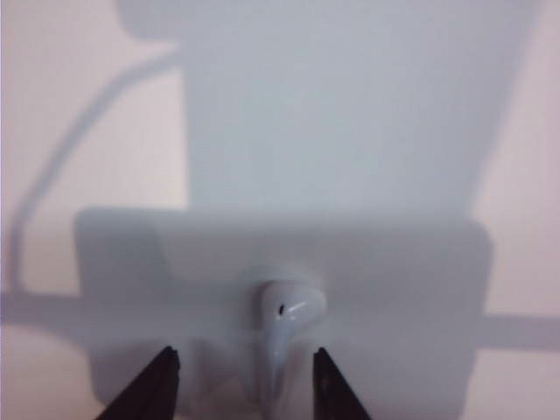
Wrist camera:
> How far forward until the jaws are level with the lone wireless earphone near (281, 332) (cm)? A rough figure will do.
1
